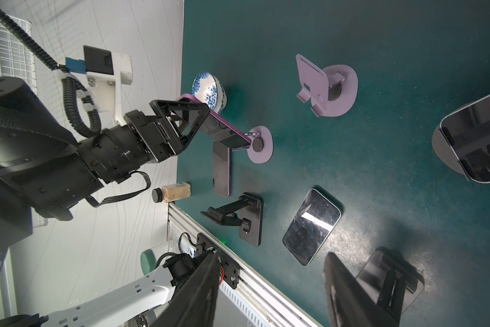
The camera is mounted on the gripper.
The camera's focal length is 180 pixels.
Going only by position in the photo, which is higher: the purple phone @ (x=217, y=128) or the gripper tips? The purple phone @ (x=217, y=128).
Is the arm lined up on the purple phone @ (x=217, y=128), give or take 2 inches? No.
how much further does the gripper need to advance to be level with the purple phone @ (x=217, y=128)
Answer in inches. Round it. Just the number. 10
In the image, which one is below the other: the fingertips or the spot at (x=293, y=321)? The spot at (x=293, y=321).
